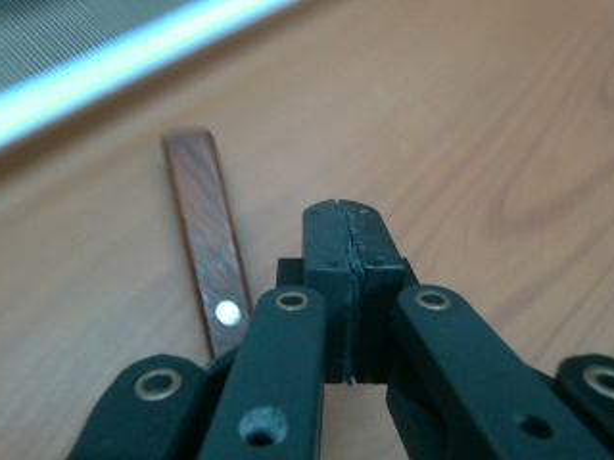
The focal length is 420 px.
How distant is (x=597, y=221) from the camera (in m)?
0.163

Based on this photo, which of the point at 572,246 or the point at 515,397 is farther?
the point at 572,246

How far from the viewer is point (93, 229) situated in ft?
0.413

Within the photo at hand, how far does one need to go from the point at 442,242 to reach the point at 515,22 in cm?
14.0

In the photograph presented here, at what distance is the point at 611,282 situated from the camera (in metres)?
0.152

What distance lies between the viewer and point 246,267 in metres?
0.129

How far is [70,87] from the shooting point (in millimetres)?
151

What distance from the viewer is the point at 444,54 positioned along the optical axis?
7.53 inches

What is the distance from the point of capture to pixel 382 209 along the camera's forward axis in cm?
14.8

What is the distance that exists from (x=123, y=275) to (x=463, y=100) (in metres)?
0.151

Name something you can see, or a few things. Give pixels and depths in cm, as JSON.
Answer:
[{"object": "flat wooden-handled utensil", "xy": [206, 252], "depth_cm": 12.5}]

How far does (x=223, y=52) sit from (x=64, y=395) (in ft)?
0.425

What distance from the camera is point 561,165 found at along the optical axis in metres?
0.173

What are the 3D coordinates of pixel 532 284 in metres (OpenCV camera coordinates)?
(0.078, 0.019, 0.145)

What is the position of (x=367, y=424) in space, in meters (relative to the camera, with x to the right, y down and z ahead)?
(0.017, 0.054, 0.116)

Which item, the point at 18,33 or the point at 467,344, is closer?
the point at 467,344

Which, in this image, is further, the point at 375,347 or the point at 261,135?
the point at 261,135

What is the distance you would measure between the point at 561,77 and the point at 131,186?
19.6 cm
